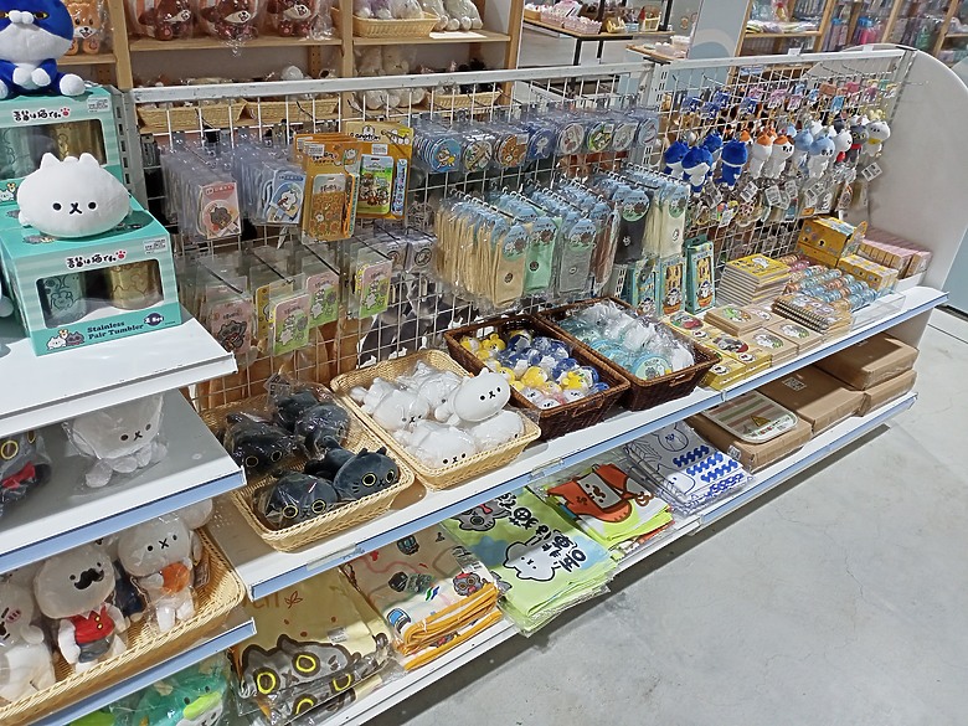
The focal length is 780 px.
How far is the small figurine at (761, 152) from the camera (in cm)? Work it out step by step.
Edge pixels: (769, 133), (750, 174)
Actual size ≈ 11.3 cm
Apparent size = √((769 - 750)² + (174 - 133)²) = 45 px
Distance from the camera = focal length × actual size / apparent size = 780 × 11.3 / 45 = 195.9 cm
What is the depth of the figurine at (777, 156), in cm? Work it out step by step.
Edge pixels: (786, 135), (770, 178)
Actual size ≈ 11.5 cm
Apparent size = √((786 - 770)² + (178 - 135)²) = 46 px
Distance from the camera = focal length × actual size / apparent size = 780 × 11.5 / 46 = 195.0 cm
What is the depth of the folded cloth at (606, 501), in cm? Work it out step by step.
Edge pixels: (542, 487), (672, 520)
Actual size ≈ 34.2 cm
Apparent size = √((672 - 542)² + (520 - 487)²) = 134 px
Distance from the camera = focal length × actual size / apparent size = 780 × 34.2 / 134 = 199.1 cm
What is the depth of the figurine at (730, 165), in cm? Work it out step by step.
Edge pixels: (738, 139), (727, 186)
Actual size ≈ 11.9 cm
Apparent size = √((738 - 727)² + (186 - 139)²) = 48 px
Distance from the camera = focal length × actual size / apparent size = 780 × 11.9 / 48 = 193.4 cm
